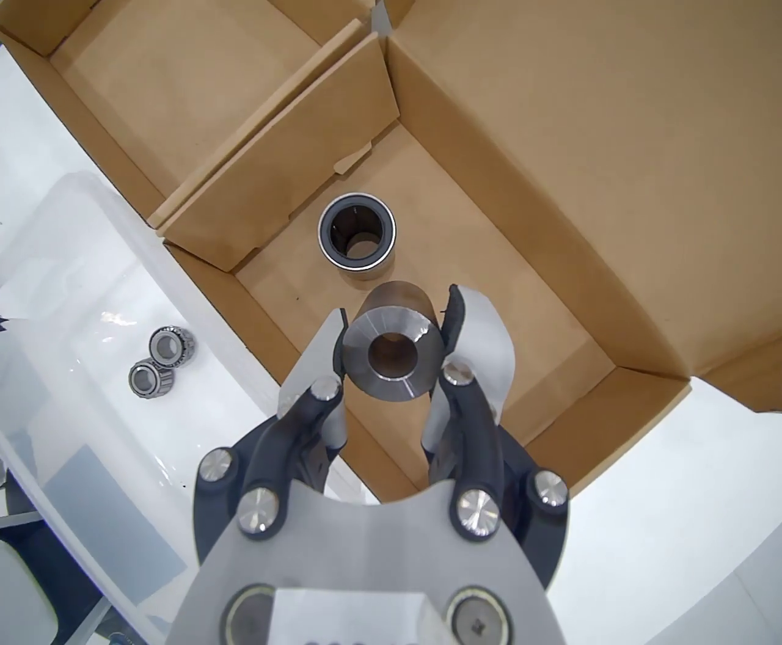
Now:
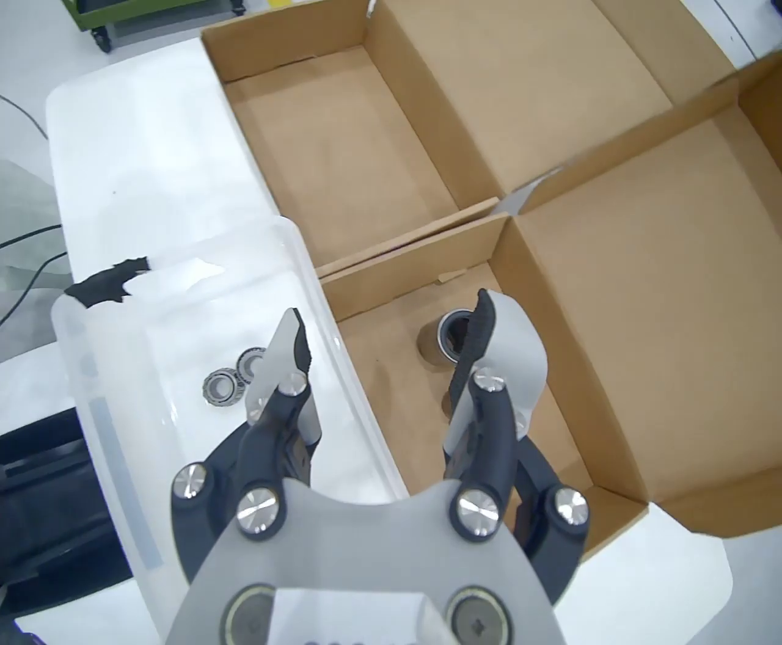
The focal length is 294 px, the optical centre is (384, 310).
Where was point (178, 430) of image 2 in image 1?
[133, 431]
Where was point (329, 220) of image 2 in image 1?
[191, 152]
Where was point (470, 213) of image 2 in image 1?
[326, 54]
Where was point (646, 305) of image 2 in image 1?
[615, 80]
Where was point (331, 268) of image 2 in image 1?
[167, 209]
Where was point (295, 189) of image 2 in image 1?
[145, 133]
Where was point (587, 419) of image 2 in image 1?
[582, 288]
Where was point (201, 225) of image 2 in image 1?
[75, 218]
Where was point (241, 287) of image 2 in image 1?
[131, 268]
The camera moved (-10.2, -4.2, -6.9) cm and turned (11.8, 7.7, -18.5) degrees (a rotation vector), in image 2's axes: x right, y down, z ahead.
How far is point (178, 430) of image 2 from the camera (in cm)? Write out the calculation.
Same point in image 1: (133, 431)
Lens distortion: too large to triangulate
Depth by eye ≈ 28.2 cm
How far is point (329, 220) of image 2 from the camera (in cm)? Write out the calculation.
Same point in image 1: (191, 152)
Lens distortion: small
Corrected for the turn = (191, 152) rotated by (-11.8, -7.7, 18.5) degrees = (206, 157)
Shift in x = 206 - 329 = -123 px
Pixels from centre = 206 - 384 = -178 px
Depth = (focal length · move right - pixels from centre · move ahead) / shift = (294 · (-10.2) - (-178) · (-6.9)) / (-123) = (-2998.8 - 1228.2) / (-123) = -4227 / (-123) = 34.4 cm
